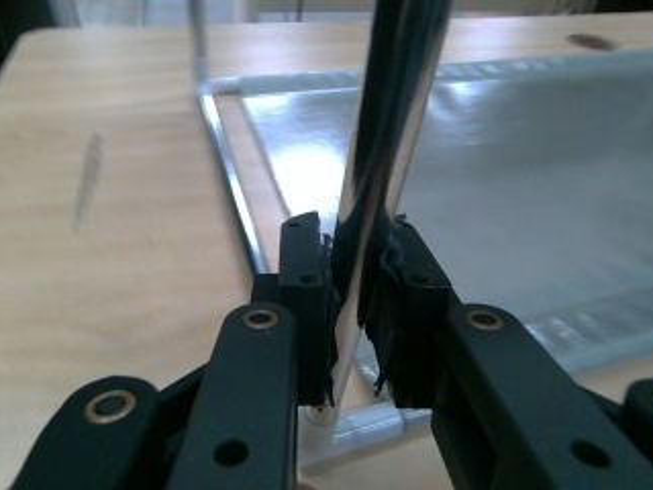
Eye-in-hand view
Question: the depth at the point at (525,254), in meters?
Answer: Its depth is about 0.224 m.

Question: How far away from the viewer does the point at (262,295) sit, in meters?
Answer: Roughly 0.088 m.

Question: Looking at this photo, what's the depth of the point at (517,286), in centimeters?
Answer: It's 20.7 cm away.

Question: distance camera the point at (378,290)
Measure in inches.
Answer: Estimated at 3.6 in.

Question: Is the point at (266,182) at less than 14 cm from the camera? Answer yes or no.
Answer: No.

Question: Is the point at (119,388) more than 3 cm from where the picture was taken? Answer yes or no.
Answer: Yes.

